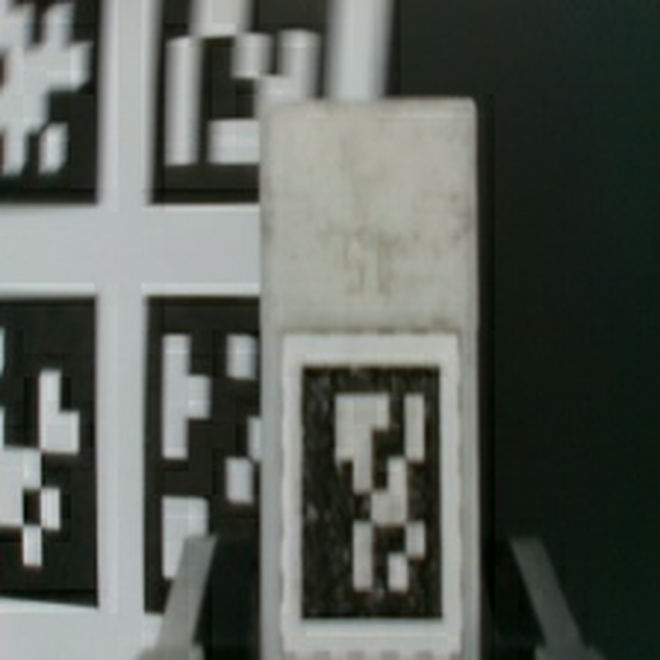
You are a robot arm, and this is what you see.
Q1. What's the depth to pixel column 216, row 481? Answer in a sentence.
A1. The camera sees pixel column 216, row 481 at a depth of 12.0 cm.

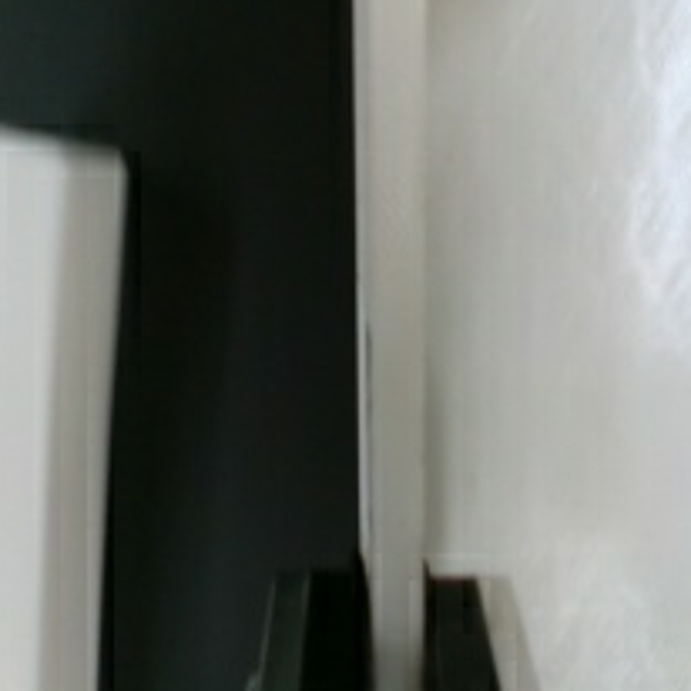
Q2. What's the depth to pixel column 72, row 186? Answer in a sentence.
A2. The camera sees pixel column 72, row 186 at a depth of 16.4 cm.

